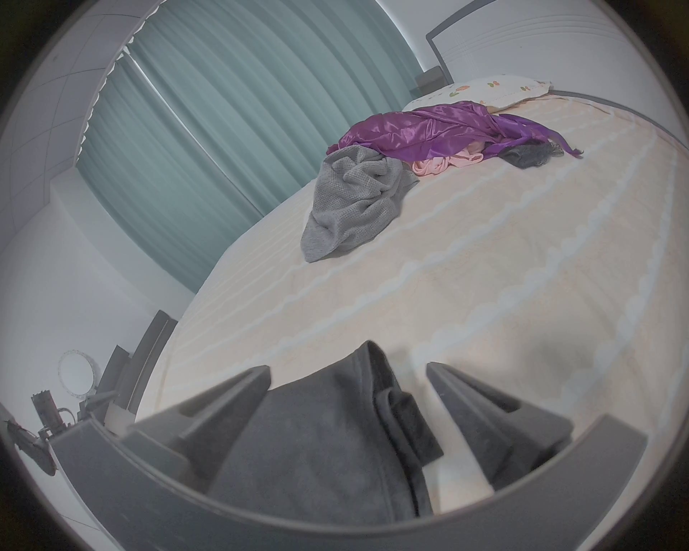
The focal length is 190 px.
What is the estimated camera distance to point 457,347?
0.112m

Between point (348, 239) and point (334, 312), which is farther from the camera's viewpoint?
point (348, 239)

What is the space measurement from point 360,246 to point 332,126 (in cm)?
133.6

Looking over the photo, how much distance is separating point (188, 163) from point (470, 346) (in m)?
1.975

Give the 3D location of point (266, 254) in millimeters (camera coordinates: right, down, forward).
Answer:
(-221, -61, 510)

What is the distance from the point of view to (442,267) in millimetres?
161

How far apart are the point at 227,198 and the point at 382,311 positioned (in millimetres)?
1740

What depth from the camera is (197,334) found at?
0.453 metres

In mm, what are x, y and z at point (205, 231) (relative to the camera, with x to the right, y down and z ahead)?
(-1373, -437, 1552)

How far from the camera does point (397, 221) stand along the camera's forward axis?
0.252 metres

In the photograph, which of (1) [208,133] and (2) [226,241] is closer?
(1) [208,133]

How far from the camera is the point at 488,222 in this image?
0.160 metres

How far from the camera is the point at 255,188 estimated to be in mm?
1349

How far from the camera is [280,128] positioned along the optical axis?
1.081 m

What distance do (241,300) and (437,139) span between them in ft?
1.703

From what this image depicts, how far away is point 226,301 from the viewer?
0.459 metres

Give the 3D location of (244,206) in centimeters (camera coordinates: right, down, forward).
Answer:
(-85.8, -60.0, 144.2)

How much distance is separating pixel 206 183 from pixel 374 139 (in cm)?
167.3

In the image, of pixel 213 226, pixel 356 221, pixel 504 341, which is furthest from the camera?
pixel 213 226

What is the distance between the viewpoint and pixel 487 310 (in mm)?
113

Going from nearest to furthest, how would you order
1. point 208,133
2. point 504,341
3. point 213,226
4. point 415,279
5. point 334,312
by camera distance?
point 504,341 → point 415,279 → point 334,312 → point 208,133 → point 213,226

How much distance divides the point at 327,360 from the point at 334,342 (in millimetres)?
19

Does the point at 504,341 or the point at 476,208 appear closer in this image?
the point at 504,341
